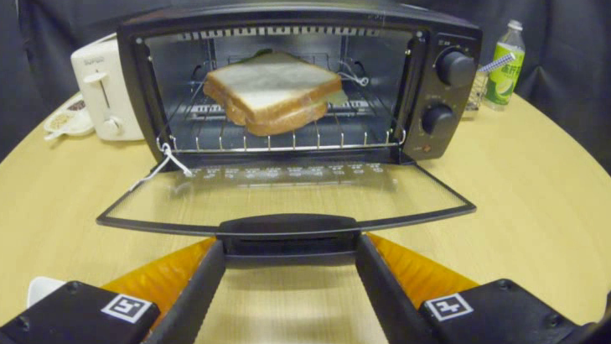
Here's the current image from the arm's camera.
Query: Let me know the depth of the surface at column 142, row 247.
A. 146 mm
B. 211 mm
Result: B. 211 mm
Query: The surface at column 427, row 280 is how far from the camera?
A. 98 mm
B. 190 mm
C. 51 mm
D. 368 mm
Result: A. 98 mm
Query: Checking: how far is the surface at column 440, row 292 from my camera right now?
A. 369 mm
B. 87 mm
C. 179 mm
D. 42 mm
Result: B. 87 mm
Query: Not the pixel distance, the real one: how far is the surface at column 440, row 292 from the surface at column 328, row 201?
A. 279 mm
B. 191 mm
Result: B. 191 mm
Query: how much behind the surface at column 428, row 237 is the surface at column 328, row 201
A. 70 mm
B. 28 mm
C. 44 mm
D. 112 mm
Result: C. 44 mm
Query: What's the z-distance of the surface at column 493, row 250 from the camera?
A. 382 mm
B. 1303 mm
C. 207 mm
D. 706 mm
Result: C. 207 mm
